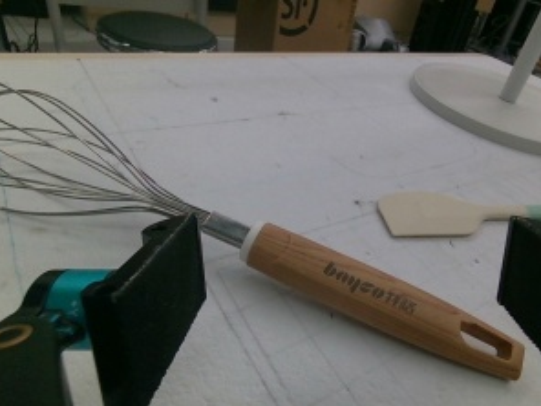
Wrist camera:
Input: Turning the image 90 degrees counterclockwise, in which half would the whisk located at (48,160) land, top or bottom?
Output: bottom
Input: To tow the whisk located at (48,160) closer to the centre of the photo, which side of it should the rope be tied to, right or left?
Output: right
